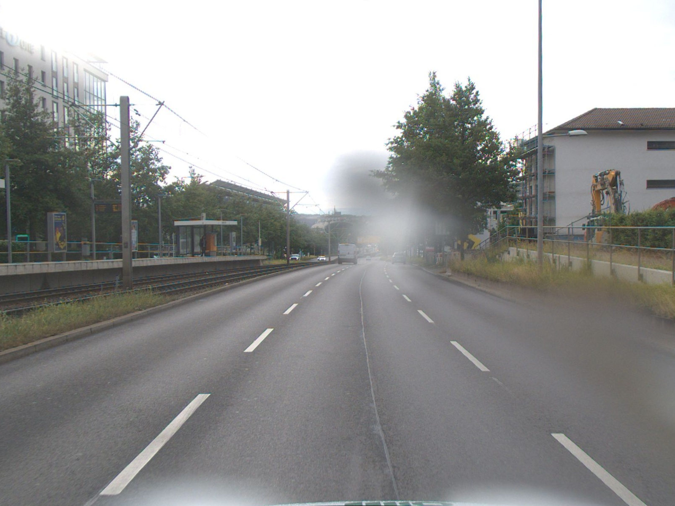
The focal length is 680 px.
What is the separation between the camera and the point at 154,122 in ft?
91.2

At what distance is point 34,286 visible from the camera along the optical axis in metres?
28.5

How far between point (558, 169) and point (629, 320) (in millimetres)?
49467

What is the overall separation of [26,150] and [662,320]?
51.8 m

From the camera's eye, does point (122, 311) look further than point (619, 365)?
Yes

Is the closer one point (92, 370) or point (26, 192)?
point (92, 370)

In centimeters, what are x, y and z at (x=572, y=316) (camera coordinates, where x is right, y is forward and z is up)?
(551, 1578, -143)

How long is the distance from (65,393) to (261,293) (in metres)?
17.0

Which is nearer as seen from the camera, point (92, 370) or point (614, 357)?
point (92, 370)

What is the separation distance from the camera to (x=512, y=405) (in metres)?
7.05

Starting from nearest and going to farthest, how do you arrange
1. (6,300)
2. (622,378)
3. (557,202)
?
(622,378), (6,300), (557,202)

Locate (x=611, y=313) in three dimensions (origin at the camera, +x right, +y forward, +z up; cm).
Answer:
(583, 1432, -124)

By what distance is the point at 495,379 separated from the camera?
8545 mm

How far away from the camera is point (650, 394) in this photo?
25.2 ft

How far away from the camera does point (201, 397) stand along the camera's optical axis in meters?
7.49

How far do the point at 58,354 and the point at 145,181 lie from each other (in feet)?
214

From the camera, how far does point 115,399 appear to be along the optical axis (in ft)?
23.7

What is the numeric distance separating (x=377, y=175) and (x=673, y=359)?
6063cm

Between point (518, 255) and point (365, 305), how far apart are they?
44.7 ft

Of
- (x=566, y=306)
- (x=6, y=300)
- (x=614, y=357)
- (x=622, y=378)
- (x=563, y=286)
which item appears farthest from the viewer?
(x=6, y=300)

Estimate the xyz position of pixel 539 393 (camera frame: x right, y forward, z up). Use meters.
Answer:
(2.30, 7.68, -1.52)

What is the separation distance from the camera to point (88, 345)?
11.4 metres

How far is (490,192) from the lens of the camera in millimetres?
43423
